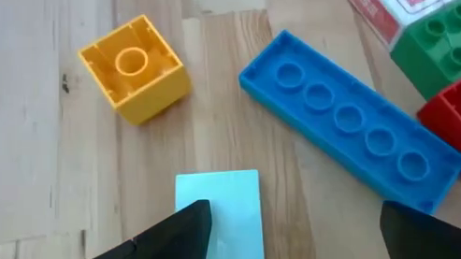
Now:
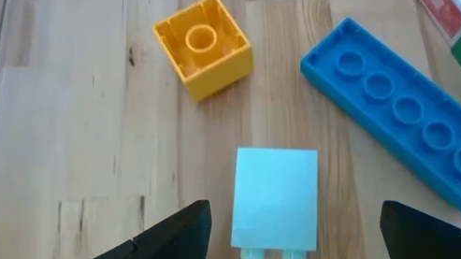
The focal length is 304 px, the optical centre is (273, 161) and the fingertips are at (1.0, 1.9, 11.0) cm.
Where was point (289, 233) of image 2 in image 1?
out of view
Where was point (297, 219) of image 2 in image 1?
[243, 243]
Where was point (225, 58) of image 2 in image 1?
[157, 80]
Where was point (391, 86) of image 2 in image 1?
[331, 95]
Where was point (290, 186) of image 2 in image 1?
[234, 208]
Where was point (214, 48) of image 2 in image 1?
[145, 70]
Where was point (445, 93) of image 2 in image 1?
[384, 99]
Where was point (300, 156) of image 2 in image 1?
[243, 176]
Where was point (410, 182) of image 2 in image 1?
[357, 191]
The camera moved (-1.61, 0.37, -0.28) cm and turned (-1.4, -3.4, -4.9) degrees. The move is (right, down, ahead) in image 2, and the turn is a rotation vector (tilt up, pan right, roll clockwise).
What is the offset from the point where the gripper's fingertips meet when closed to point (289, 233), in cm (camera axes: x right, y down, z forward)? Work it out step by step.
Same point in image 1: out of view, so can't triangulate
Estimated depth: about 11.3 cm
Right of the camera = (x - centre x) * depth / focal length = (289 - 273) * 11.3 / 304 = 0.6 cm
Down from the camera = (y - centre y) * depth / focal length = (233 - 161) * 11.3 / 304 = 2.7 cm
Offset = (right, down, depth) - fingertips = (0.6, 2.7, 11.3) - (1.0, 1.9, 11.0) = (-0.4, 0.8, 0.3) cm
Between the fingers? yes
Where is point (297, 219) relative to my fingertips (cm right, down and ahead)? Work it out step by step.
Same point in image 1: (243, 243)
Lens distortion: small
Corrected for the turn = (243, 243) rotated by (1.4, 3.4, 4.9) degrees = (255, 233)
Disparity in x = 255 - 297 = -42 px
Pixels from centre = 255 - 273 = -18 px
Depth = (focal length * move right - pixels from centre * move ahead) / disparity = (304 * (-1.61) - (-18) * (-0.28)) / (-42) = (-489.44 - 5.04) / (-42) = -494.48 / (-42) = 11.8 cm
Right of the camera = (x - centre x) * depth / focal length = (297 - 273) * 11.8 / 304 = 0.9 cm
Down from the camera = (y - centre y) * depth / focal length = (219 - 161) * 11.8 / 304 = 2.3 cm
Offset = (right, down, depth) - fingertips = (0.9, 2.3, 11.8) - (1.0, 1.9, 11.0) = (-0.1, 0.4, 0.8) cm
Between the fingers? maybe
